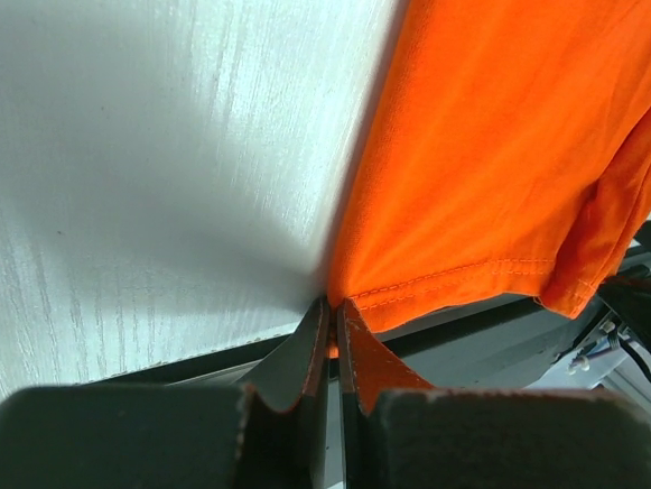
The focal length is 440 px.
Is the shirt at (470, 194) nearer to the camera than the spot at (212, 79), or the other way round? the spot at (212, 79)
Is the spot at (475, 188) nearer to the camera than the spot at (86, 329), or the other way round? the spot at (86, 329)
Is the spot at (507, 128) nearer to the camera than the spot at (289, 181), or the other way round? the spot at (289, 181)
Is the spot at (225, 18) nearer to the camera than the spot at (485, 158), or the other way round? the spot at (225, 18)
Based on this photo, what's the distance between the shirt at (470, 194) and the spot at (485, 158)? 13 millimetres
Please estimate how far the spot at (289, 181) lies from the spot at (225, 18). 39 millimetres
